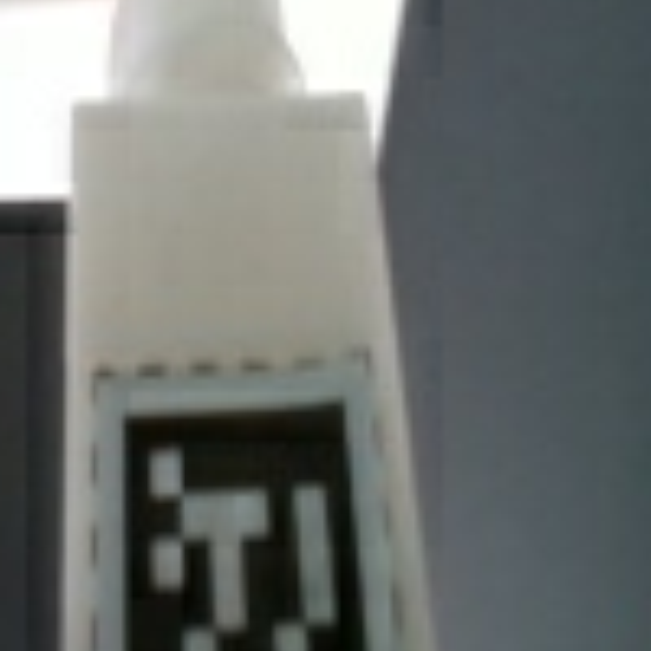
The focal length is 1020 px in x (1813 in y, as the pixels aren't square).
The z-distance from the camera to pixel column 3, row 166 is 185 mm.
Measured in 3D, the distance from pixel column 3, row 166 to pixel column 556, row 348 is 157 mm.
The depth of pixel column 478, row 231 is 260 mm.
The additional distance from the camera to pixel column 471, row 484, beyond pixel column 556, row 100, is 57 mm.
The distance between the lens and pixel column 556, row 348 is 284 mm.
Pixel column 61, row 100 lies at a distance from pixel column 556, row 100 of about 119 mm.
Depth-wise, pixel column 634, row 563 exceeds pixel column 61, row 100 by 154 mm.
